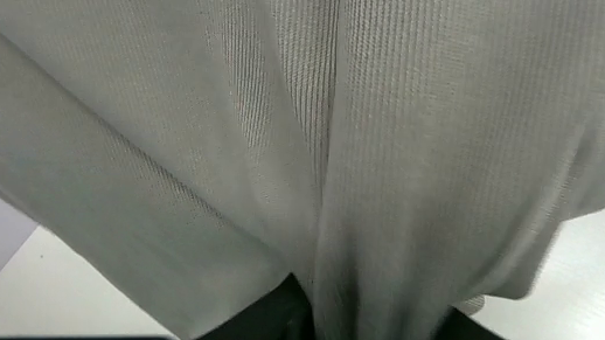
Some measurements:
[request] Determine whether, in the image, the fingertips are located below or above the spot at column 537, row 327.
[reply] In the image, the fingertips are above the spot at column 537, row 327.
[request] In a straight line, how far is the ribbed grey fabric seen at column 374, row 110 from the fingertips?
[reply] About 77 millimetres from the ribbed grey fabric seen at column 374, row 110.
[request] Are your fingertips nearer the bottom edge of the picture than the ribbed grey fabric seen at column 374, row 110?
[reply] Yes.
